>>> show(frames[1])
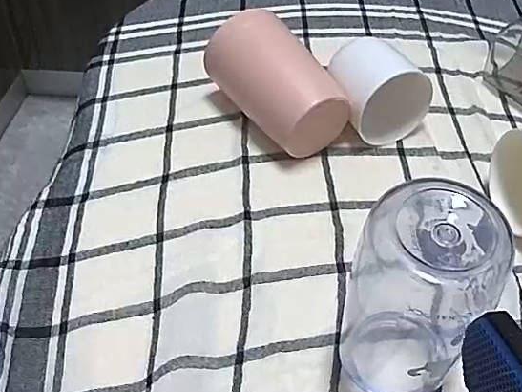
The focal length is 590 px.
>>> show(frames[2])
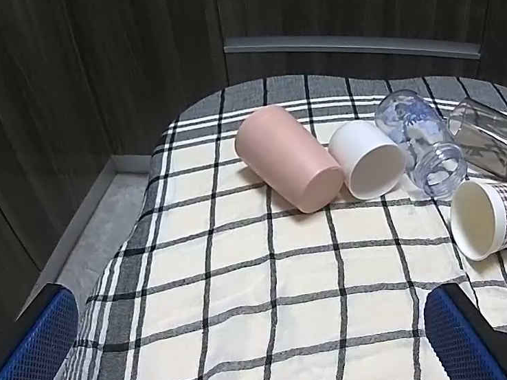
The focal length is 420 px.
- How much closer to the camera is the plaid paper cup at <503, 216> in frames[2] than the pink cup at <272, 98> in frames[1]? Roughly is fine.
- 100 mm.
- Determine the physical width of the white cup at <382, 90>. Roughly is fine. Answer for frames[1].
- About 58 mm.
